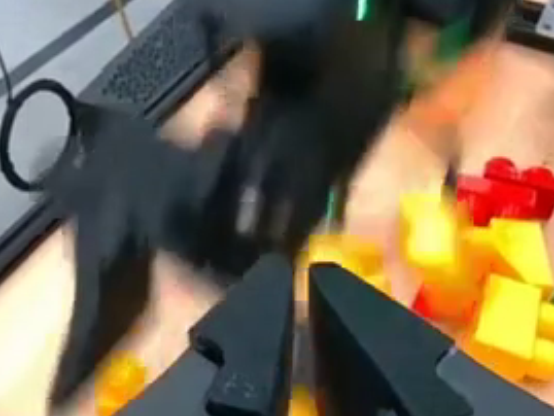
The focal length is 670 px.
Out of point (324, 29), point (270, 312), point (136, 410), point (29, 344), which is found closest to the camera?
point (136, 410)

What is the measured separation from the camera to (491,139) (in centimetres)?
65.6

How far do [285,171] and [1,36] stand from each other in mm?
2282

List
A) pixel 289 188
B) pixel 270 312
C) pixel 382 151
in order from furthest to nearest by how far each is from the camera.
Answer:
pixel 382 151 → pixel 289 188 → pixel 270 312

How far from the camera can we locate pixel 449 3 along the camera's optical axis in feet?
0.81

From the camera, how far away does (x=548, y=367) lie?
45.7 centimetres

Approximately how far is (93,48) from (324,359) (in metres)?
2.27

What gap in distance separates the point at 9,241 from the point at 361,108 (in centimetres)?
35.7

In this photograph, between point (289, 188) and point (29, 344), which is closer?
point (289, 188)

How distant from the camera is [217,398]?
0.208 feet

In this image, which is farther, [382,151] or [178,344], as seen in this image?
[382,151]

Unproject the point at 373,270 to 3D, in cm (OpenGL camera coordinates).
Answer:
(7.1, -4.7, -50.9)

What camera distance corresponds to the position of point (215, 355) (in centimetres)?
7.3

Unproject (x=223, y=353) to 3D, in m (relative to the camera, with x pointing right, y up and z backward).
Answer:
(-0.006, -0.016, -0.073)

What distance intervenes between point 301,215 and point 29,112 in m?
1.65

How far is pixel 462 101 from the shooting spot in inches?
26.87

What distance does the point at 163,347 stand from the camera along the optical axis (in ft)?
1.56

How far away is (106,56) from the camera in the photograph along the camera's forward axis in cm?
217.8

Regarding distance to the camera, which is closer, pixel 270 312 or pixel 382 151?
pixel 270 312

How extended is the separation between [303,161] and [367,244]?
284 millimetres

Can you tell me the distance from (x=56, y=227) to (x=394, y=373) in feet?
1.69

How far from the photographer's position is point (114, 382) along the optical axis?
42.5 cm

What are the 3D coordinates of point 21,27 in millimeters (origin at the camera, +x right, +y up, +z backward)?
(-904, 637, -2276)
